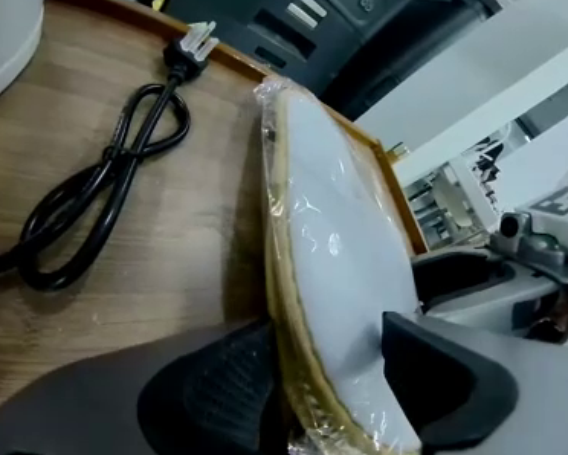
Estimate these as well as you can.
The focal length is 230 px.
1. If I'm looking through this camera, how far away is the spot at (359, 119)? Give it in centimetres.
71.8 cm or so.
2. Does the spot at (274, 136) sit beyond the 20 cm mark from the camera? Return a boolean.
false
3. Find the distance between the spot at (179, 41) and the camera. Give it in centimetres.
About 13.2 cm.
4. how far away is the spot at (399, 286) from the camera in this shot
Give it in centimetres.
The camera is 12.0 cm from the spot at (399, 286).
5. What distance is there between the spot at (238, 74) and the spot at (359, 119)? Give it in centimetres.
Around 65.3 cm, point to point.
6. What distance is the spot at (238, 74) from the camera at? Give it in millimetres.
Approximately 189 mm.
